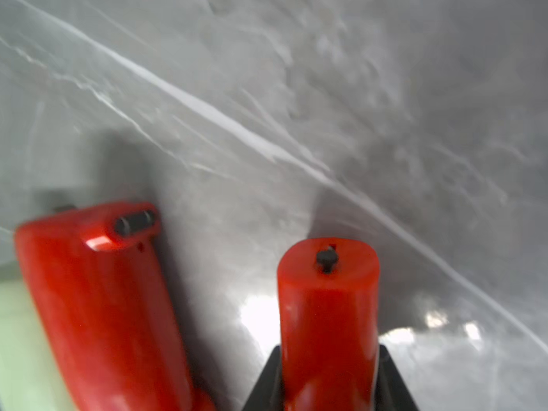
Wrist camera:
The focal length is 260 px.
Report the depth value at the small red flashlight near column 327, row 307. Use a full sentence.
The camera is separated from the small red flashlight near column 327, row 307 by 0.064 m.
The spot at column 169, row 267 is further than the spot at column 360, row 323 by how much? Use a full sentence.
The depth of the spot at column 169, row 267 exceeds that of the spot at column 360, row 323 by 0.064 m.
Depth reading at the spot at column 84, row 392? Use a full sentence.
The range from the camera to the spot at column 84, row 392 is 0.104 m.
How much extra depth does the spot at column 261, row 156 have over the spot at column 380, row 39? Use a full sentence.
The depth offset of the spot at column 261, row 156 relative to the spot at column 380, row 39 is 0.023 m.
How far is the spot at column 289, row 225 from me, looking through this camera? Use a full sentence.
Along the camera's viewing axis, the spot at column 289, row 225 is 0.101 m out.
what is distance of the spot at column 315, row 235 to the camera
Use a full sentence.
The depth at the spot at column 315, row 235 is 0.098 m.
Distance from the small red flashlight near column 327, row 307 to the spot at column 289, row 225? Use a full sentence.
Measured point to point, the spot at column 289, row 225 and the small red flashlight near column 327, row 307 are 0.042 m apart.
